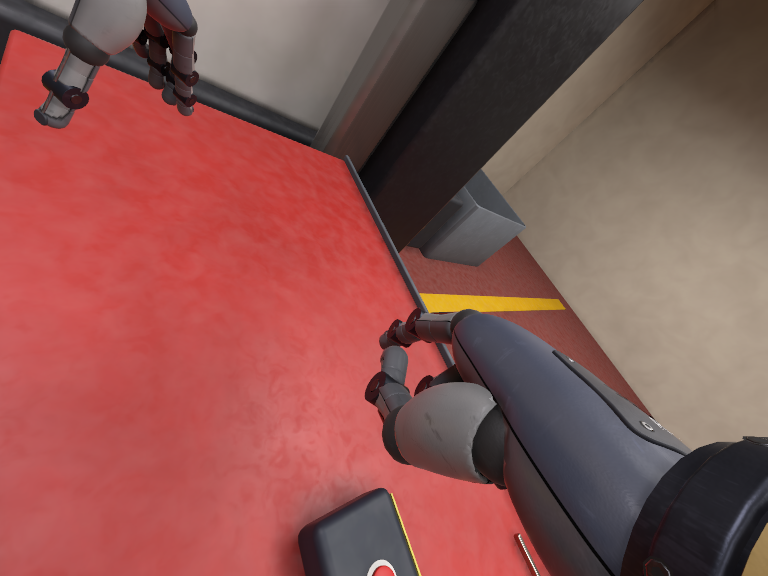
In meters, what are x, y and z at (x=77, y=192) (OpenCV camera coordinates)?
(-0.538, -0.167, 0.549)

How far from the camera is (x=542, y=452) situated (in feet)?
0.23

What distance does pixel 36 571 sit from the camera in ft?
1.00

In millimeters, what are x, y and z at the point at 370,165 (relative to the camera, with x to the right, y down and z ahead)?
(-64, -584, 1492)

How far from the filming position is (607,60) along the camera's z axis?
4.49 meters

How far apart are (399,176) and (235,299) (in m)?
1.04

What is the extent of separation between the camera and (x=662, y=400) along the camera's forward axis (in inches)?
178.73

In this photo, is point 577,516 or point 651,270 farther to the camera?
point 651,270

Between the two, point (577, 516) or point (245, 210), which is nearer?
point (577, 516)

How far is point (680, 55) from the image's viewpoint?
4.54 meters

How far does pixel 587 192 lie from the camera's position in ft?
17.45

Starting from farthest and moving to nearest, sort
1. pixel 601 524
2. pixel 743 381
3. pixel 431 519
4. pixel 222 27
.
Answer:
1. pixel 743 381
2. pixel 222 27
3. pixel 431 519
4. pixel 601 524

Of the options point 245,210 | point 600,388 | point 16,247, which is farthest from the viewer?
point 245,210

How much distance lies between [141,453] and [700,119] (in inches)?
263.34

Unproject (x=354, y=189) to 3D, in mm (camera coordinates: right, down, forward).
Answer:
(-113, -376, 1194)

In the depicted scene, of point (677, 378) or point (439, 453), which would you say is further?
point (677, 378)

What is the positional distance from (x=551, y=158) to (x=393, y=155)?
18.423 ft

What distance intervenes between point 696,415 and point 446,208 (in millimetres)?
4718

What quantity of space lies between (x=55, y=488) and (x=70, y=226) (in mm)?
391

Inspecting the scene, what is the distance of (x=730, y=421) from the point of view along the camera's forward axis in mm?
4063

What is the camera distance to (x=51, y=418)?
1.220 ft

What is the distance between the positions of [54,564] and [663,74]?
716.2 cm

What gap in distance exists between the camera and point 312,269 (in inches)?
31.26
